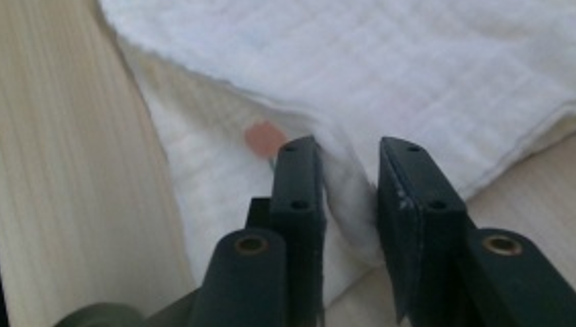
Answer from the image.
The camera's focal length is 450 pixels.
Depth reading at the surface at column 466, row 240?
[A] 15 centimeters [B] 7 centimeters [C] 31 centimeters [D] 3 centimeters
[B]
What's the depth to the surface at column 203, row 29?
[A] 46 centimeters [B] 28 centimeters [C] 17 centimeters [D] 77 centimeters
[C]
The surface at column 513, row 246 or the surface at column 293, row 25: which one is farther away from the camera?
[A] the surface at column 293, row 25 [B] the surface at column 513, row 246
[A]
Camera distance of the surface at column 401, row 264?
[A] 8 centimeters [B] 26 centimeters [C] 14 centimeters
[A]
distance from camera to the surface at column 156, row 152?
[A] 29 centimeters [B] 15 centimeters [C] 56 centimeters [D] 8 centimeters
[B]
How far away from the viewer does the surface at column 27, row 211 sit?
[A] 31 centimeters [B] 62 centimeters [C] 15 centimeters [D] 7 centimeters
[C]
